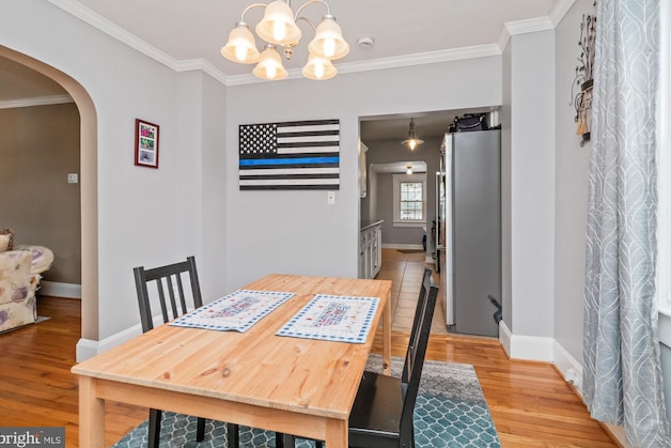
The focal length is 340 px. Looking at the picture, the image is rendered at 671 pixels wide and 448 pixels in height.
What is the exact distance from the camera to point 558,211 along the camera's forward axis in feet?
8.20

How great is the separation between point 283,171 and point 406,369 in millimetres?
2471

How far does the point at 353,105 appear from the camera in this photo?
329cm

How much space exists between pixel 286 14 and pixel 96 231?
7.22ft

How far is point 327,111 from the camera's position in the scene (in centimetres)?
337

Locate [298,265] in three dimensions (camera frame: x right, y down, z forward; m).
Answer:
(-0.38, 0.42, 3.49)

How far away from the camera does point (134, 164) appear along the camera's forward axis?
2831mm

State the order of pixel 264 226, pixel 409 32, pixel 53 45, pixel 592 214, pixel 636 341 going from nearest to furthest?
pixel 636 341
pixel 592 214
pixel 53 45
pixel 409 32
pixel 264 226

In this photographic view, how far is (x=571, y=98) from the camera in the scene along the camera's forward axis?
89.0 inches

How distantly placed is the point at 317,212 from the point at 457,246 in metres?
1.36

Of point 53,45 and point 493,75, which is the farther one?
point 493,75

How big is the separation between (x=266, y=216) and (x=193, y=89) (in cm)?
140

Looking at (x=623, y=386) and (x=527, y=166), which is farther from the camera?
(x=527, y=166)

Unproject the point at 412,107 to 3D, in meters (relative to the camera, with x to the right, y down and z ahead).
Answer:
(0.71, -1.07, 3.15)

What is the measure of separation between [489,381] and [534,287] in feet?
2.70

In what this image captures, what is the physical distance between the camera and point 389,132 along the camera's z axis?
261 inches

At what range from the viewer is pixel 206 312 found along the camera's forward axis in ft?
4.97

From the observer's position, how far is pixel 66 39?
229cm

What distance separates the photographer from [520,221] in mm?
2652

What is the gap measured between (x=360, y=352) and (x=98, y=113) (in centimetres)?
262

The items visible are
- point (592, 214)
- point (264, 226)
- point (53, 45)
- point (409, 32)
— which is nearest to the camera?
point (592, 214)

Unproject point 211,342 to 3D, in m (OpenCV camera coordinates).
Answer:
(-0.43, 0.41, 1.19)

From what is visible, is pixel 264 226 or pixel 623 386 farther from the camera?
pixel 264 226
